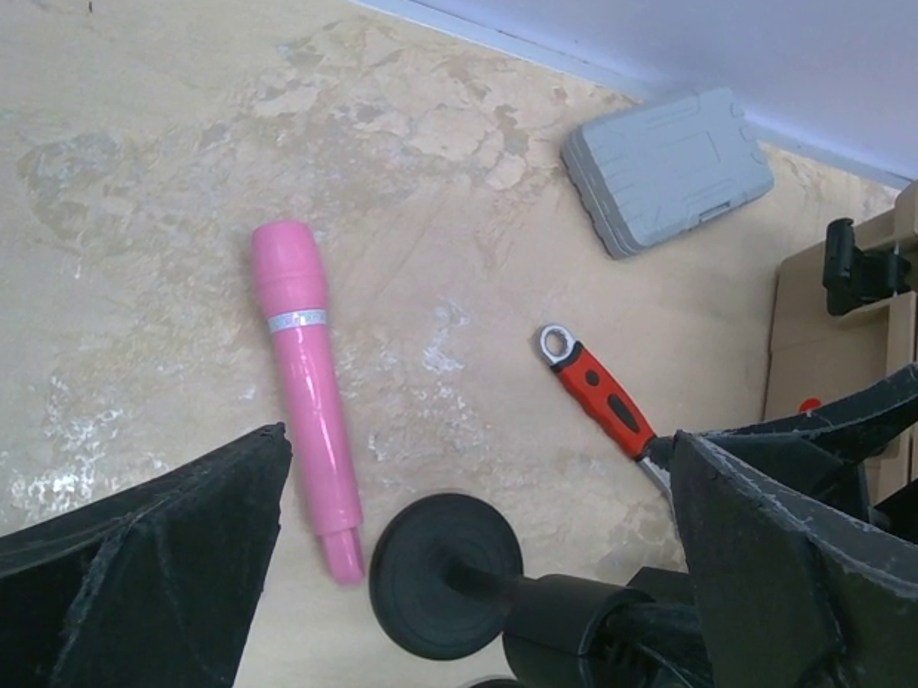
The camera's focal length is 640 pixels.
A gripper closing on the grey case seen at column 667, row 172 needs an opening of about 11.7 centimeters.
The segment joining the grey case seen at column 667, row 172 and the red wrench seen at column 600, row 391 has a length of 20.1 centimeters.
